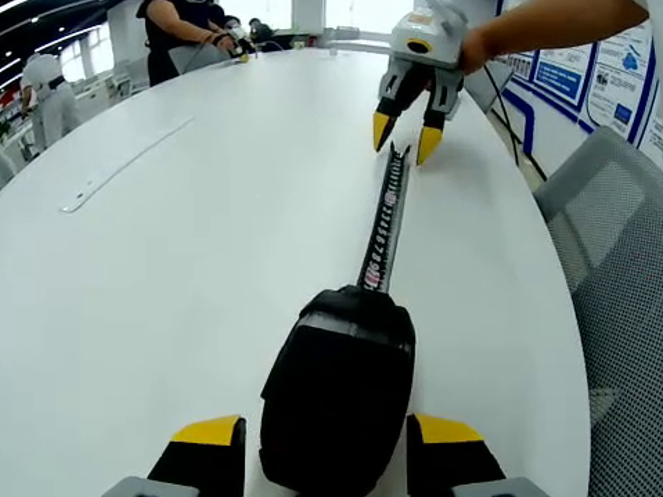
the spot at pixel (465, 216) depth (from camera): 276 millimeters
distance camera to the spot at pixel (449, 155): 384 millimeters
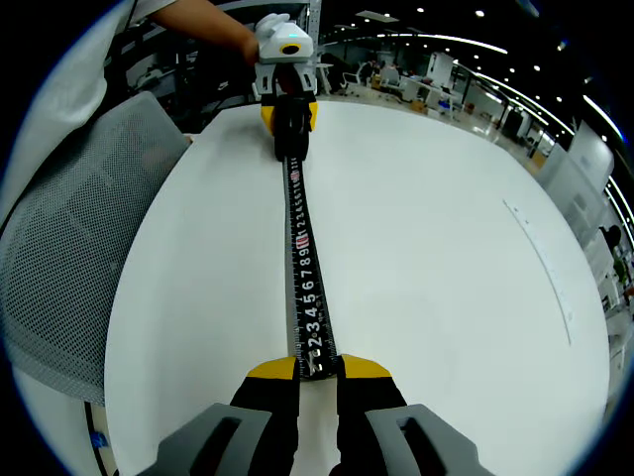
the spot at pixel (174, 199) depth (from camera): 212 millimeters
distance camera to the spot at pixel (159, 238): 173 millimeters
